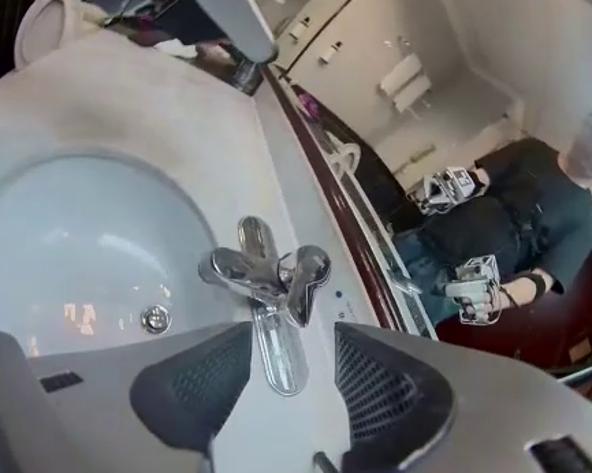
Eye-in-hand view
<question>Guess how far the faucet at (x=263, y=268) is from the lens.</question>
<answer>0.21 m</answer>
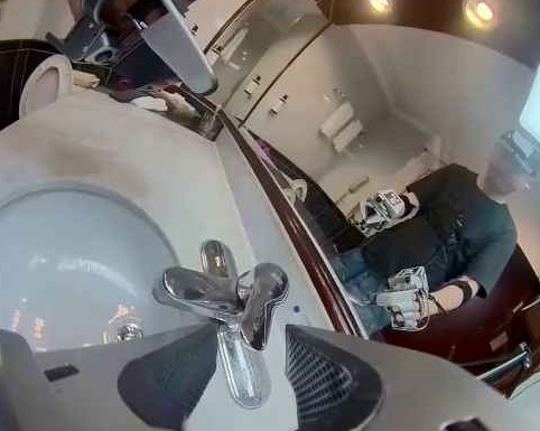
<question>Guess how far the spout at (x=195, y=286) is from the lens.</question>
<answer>0.13 m</answer>
